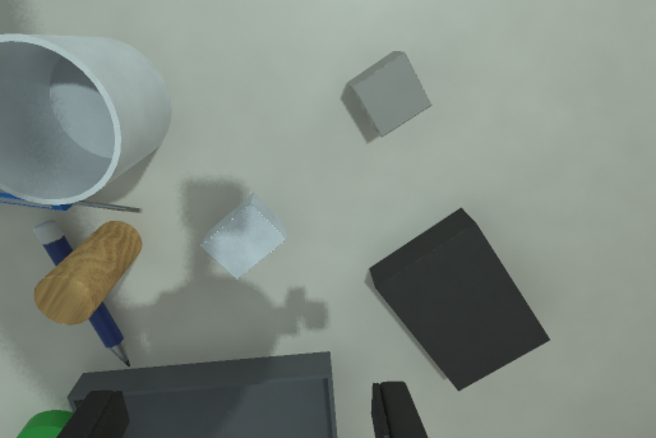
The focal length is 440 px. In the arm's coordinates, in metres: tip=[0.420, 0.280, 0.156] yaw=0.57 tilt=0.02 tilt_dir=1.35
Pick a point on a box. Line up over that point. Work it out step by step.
Box: at (458, 300)
Where the gripper would land: (279, 193)
Error right in the picture ≈ 0.136 m
Error up in the picture ≈ -0.079 m
Picture right, in the arm's axes = (cos(yaw), sin(yaw)) = (cos(0.57), sin(0.57)) = (0.842, 0.540)
Picture up, in the arm's axes = (-sin(yaw), cos(yaw)) = (-0.540, 0.842)
Move = error right × picture right + error up × picture up = 0.136 × (0.842, 0.540) + (-0.079) × (-0.540, 0.842) = (0.157, 0.007) m
New position = tip + move = (0.420, 0.280) + (0.157, 0.007) = (0.577, 0.287) m
Length of the move = √(0.157² + 0.007²) = 0.157 m
Lined up before the move (within 0.02 m)? 0.157 ≥ 0.02, so no
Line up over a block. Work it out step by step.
Block: at (245, 236)
Where the gripper would land: (279, 193)
Error right in the picture ≈ -0.025 m
Error up in the picture ≈ -0.024 m
Picture right, in the arm's axes = (cos(yaw), sin(yaw)) = (cos(0.57), sin(0.57)) = (0.842, 0.540)
Picture up, in the arm's axes = (-sin(yaw), cos(yaw)) = (-0.540, 0.842)
Move = error right × picture right + error up × picture up = -0.025 × (0.842, 0.540) + (-0.024) × (-0.540, 0.842) = (-0.008, -0.034) m
New position = tip + move = (0.420, 0.280) + (-0.008, -0.034) = (0.412, 0.246) m
Length of the move = √((-0.008)² + (-0.034)²) = 0.035 m
Lined up before the move (within 0.02 m)? 0.035 ≥ 0.02, so no
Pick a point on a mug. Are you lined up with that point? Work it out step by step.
Mug: at (51, 111)
Where the gripper would land: (279, 193)
Error right in the picture ≈ -0.150 m
Error up in the picture ≈ 0.062 m
Picture right, in the arm's axes = (cos(yaw), sin(yaw)) = (cos(0.57), sin(0.57)) = (0.842, 0.540)
Picture up, in the arm's axes = (-sin(yaw), cos(yaw)) = (-0.540, 0.842)
Move = error right × picture right + error up × picture up = -0.150 × (0.842, 0.540) + 0.062 × (-0.540, 0.842) = (-0.160, -0.029) m
New position = tip + move = (0.420, 0.280) + (-0.160, -0.029) = (0.260, 0.251) m
Length of the move = √((-0.160)² + (-0.029)²) = 0.163 m
Lined up (within 0.02 m)? 0.163 ≥ 0.02, so no
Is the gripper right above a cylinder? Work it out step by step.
Cylinder: at (88, 273)
Where the gripper would land: (279, 193)
Error right in the picture ≈ -0.115 m
Error up in the picture ≈ -0.025 m
Picture right, in the arm's axes = (cos(yaw), sin(yaw)) = (cos(0.57), sin(0.57)) = (0.842, 0.540)
Picture up, in the arm's axes = (-sin(yaw), cos(yaw)) = (-0.540, 0.842)
Move = error right × picture right + error up × picture up = -0.115 × (0.842, 0.540) + (-0.025) × (-0.540, 0.842) = (-0.083, -0.083) m
New position = tip + move = (0.420, 0.280) + (-0.083, -0.083) = (0.337, 0.197) m
Length of the move = √((-0.083)² + (-0.083)²) = 0.117 m
Lined up (within 0.02 m)? 0.117 ≥ 0.02, so no
